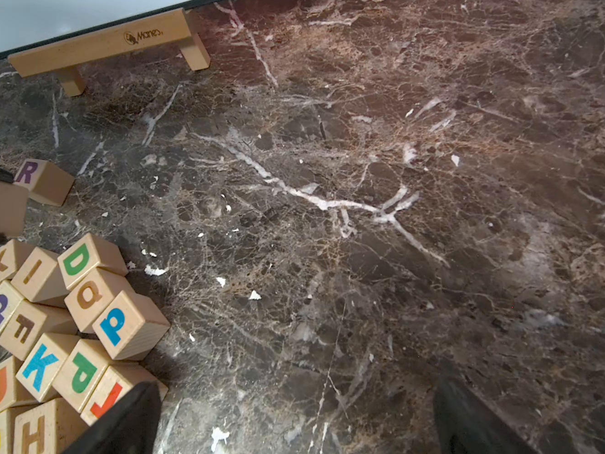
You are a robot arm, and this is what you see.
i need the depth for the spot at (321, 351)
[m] 0.191
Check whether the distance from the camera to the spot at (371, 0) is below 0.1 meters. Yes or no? no
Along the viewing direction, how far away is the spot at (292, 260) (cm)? 21.5
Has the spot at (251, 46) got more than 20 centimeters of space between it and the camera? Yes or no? yes
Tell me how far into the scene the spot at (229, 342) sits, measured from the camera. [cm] 20.4
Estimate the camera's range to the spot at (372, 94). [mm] 251
